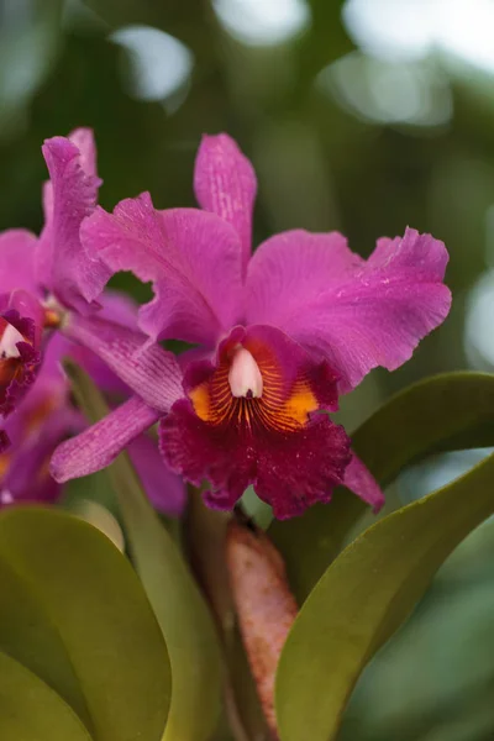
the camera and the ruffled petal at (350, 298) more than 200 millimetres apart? Yes.
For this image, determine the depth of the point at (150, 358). About 459 millimetres.
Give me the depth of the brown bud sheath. About 464 millimetres.
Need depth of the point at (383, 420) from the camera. About 486 millimetres.
